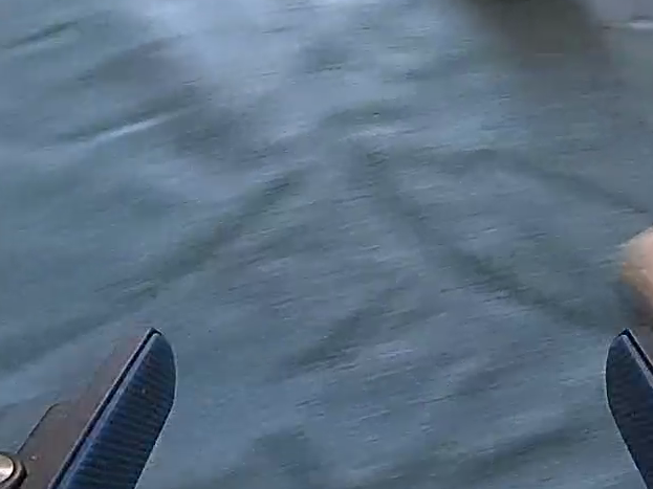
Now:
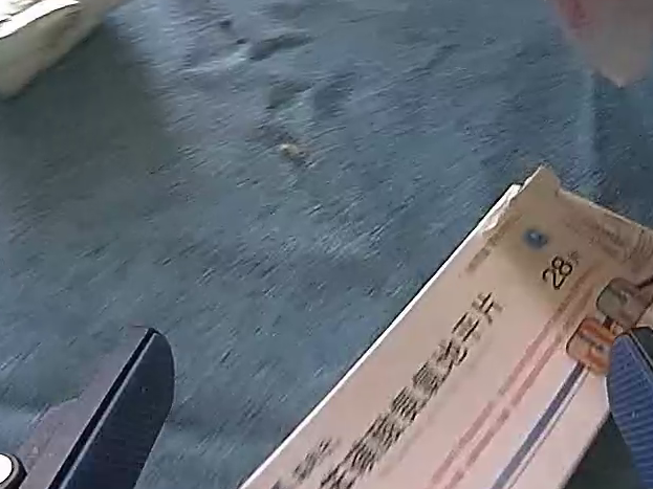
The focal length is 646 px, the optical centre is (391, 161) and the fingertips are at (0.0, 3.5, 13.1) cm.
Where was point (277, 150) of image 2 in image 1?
out of view
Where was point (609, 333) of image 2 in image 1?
out of view
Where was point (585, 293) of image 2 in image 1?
out of view
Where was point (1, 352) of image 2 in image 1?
[501, 133]
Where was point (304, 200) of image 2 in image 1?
out of view
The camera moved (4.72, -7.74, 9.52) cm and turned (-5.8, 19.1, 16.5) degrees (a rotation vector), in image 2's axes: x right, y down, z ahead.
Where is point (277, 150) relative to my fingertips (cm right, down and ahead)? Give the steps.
Match in image 1: out of view, so can't triangulate
Estimated depth ≈ 17.4 cm
Right of the camera = (x - centre x) * depth / focal length = (277 - 391) * 17.4 / 646 = -3.1 cm
Down from the camera = (y - centre y) * depth / focal length = (150 - 161) * 17.4 / 646 = -0.3 cm
From the fingertips = (right, down, depth) - fingertips = (-3.1, -0.3, 17.4) - (0.0, 3.5, 13.1) = (-3.1, -3.8, 4.3) cm
Between the fingers? no
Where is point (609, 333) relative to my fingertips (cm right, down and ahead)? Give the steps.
Match in image 1: out of view, so can't triangulate
Estimated depth ≈ 13.7 cm
Right of the camera ≈ 4.9 cm
Down from the camera ≈ 3.9 cm
From the fingertips = (right, down, depth) - fingertips = (4.9, 3.9, 13.7) - (0.0, 3.5, 13.1) = (4.9, 0.4, 0.6) cm
Between the fingers? maybe
